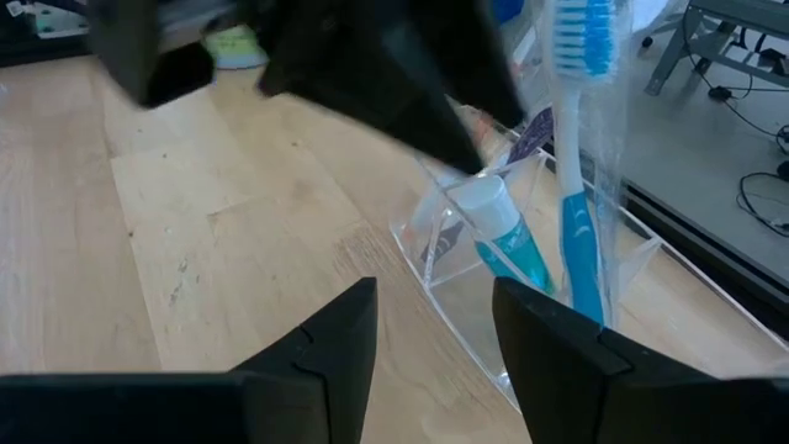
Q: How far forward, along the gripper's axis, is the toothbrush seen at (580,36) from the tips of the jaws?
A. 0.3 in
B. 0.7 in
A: B.
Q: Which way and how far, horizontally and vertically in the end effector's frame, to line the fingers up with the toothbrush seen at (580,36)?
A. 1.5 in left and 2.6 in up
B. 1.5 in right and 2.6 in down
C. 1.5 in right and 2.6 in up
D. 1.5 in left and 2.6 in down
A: C.
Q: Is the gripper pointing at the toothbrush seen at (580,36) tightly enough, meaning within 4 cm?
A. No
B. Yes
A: A.
